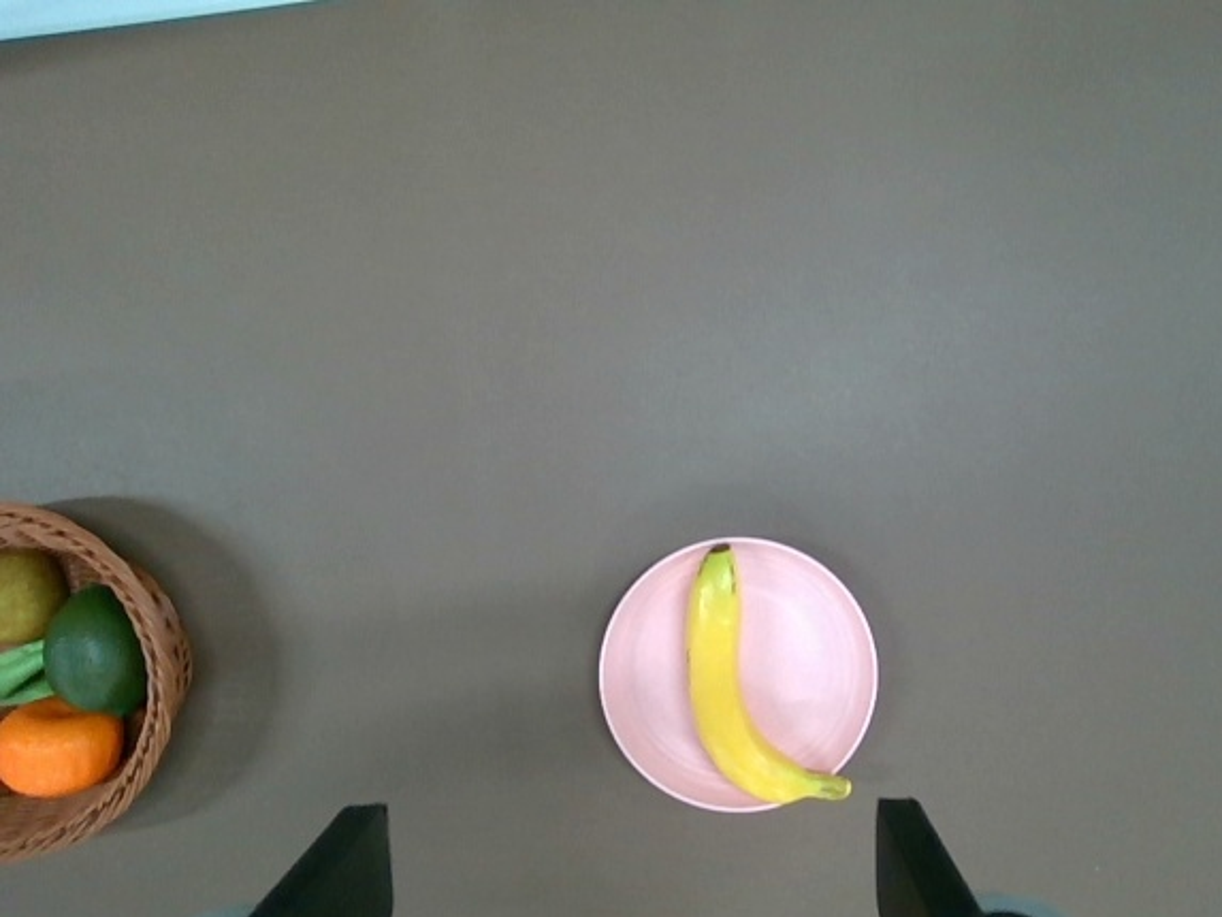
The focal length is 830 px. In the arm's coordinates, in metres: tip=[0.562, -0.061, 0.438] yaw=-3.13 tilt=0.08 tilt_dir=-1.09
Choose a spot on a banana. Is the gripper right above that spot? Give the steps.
Banana: pixel (741, 751)
Where the gripper would land: (690, 574)
Gap right in the picture: about 0.035 m
Gap up in the picture: about -0.123 m
Picture right, in the arm's axes = (cos(yaw), sin(yaw)) = (cos(-3.13), sin(-3.13)) = (-1.000, -0.012)
Picture up, in the arm's axes = (-sin(yaw), cos(yaw)) = (0.012, -1.000)
Move = gap right * picture right + gap up * picture up = 0.035 * (-1.000, -0.012) + (-0.123) * (0.012, -1.000) = (-0.036, 0.123) m
Target = tip + move = (0.562, -0.061) + (-0.036, 0.123) = (0.526, 0.062) m
Distance to move = sqrt((-0.036)^2 + 0.123^2) = 0.128 m
Lined up (within 0.02 m)? 0.128 >= 0.02, so no
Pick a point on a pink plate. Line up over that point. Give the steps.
Pink plate: pixel (807, 651)
Where the gripper would land: (690, 574)
Gap right in the picture: about 0.084 m
Gap up in the picture: about -0.057 m
Picture right, in the arm's axes = (cos(yaw), sin(yaw)) = (cos(-3.13), sin(-3.13)) = (-1.000, -0.012)
Picture up, in the arm's axes = (-sin(yaw), cos(yaw)) = (0.012, -1.000)
Move = gap right * picture right + gap up * picture up = 0.084 * (-1.000, -0.012) + (-0.057) * (0.012, -1.000) = (-0.085, 0.056) m
Target = tip + move = (0.562, -0.061) + (-0.085, 0.056) = (0.477, -0.005) m
Distance to move = sqrt((-0.085)^2 + 0.056^2) = 0.102 m
Lined up already (within 0.02 m)? 0.102 >= 0.02, so no
